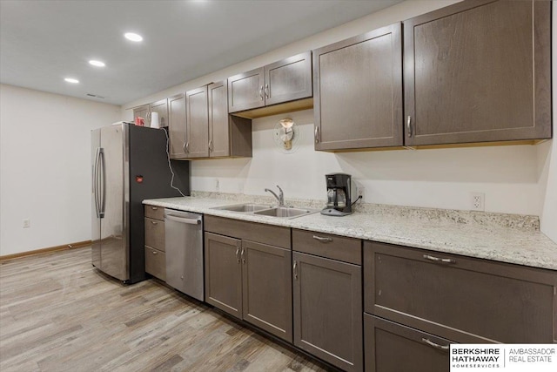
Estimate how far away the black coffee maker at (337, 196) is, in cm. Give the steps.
Edges: (337, 173), (337, 215)
True span ≈ 33.6 cm
Span in the image = 215 - 173 = 42 px
Focal length ≈ 260 px
Distance = focal length × true span / span in the image = 260 × 33.6 / 42 = 208.0 cm
